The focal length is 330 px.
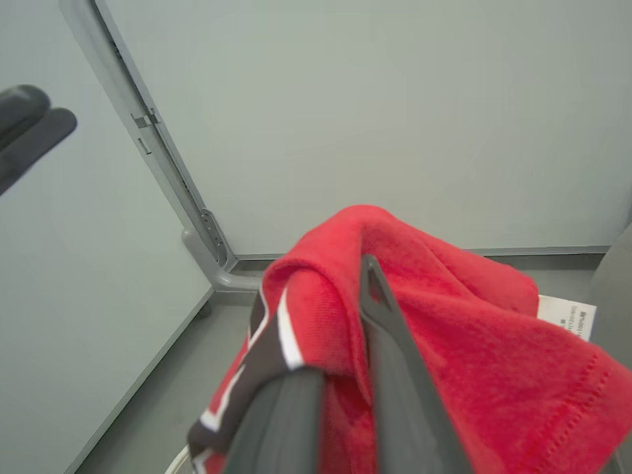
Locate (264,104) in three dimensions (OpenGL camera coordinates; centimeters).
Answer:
(-10.4, 26.9, -66.0)

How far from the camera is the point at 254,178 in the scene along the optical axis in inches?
30.60

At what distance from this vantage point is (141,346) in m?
0.67

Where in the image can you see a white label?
(566, 315)

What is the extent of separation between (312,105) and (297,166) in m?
0.14

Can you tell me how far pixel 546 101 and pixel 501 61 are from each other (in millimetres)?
101

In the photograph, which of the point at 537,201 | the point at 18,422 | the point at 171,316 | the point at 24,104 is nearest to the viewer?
the point at 24,104

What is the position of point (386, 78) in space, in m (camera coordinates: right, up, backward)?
(0.124, 0.279, -0.560)

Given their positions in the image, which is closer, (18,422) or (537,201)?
(18,422)

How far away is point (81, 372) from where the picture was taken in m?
0.56

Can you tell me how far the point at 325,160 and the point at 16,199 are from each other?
0.52 m

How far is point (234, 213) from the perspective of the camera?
864mm

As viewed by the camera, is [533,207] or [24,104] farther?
[533,207]

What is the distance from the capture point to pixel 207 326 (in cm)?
86.4

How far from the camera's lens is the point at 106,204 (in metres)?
0.61

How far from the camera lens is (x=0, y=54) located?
46.8cm

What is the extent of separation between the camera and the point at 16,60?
0.49 m

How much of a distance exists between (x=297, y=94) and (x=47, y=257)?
510 mm
